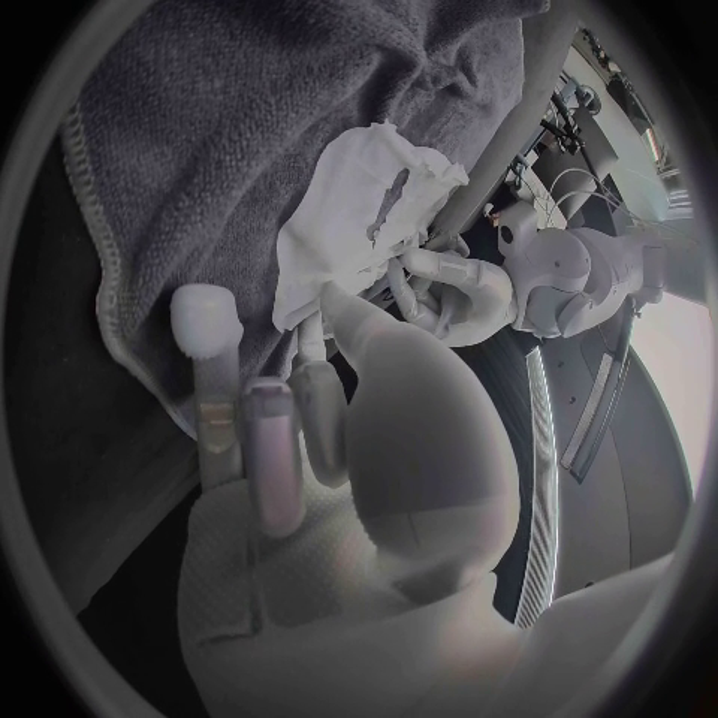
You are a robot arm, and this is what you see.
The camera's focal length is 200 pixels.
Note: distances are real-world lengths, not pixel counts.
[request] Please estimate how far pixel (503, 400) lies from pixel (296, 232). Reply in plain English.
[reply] It comes to 171.0 cm.
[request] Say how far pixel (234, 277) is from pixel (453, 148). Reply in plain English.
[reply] ~18.0 cm
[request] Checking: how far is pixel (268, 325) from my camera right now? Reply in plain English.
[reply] Roughly 10.8 cm.
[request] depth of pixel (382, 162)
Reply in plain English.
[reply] It's 8.0 cm away.
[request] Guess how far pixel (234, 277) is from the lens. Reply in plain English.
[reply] About 6.8 cm from the camera.
